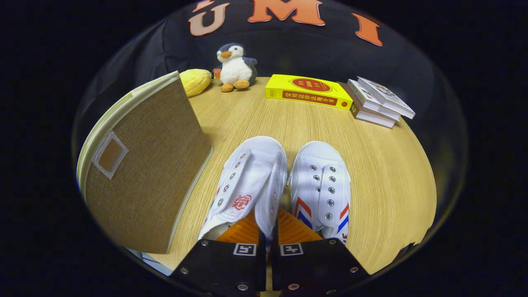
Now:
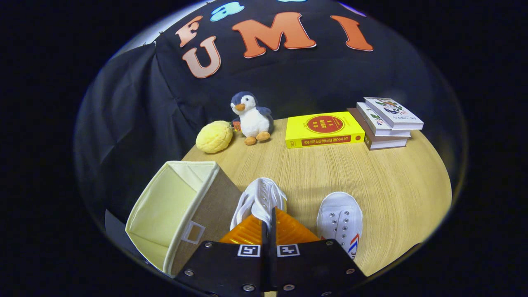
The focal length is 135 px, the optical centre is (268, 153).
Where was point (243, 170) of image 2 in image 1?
[211, 112]
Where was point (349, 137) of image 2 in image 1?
[335, 100]
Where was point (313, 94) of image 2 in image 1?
[305, 62]
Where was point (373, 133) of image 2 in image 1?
[362, 104]
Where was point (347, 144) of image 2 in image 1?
[331, 107]
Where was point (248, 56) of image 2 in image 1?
[252, 20]
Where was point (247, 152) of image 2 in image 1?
[220, 97]
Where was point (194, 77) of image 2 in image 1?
[191, 35]
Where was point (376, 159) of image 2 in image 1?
[362, 128]
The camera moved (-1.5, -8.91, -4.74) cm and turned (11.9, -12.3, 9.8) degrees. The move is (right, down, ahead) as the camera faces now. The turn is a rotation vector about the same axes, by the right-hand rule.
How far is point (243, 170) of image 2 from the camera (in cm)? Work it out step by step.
Match in image 1: (211, 112)
Lens distortion: too large to triangulate
Depth ≈ 41.4 cm
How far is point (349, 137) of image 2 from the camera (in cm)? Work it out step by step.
Match in image 1: (335, 100)
Lens distortion: too large to triangulate
Depth ≈ 36.9 cm
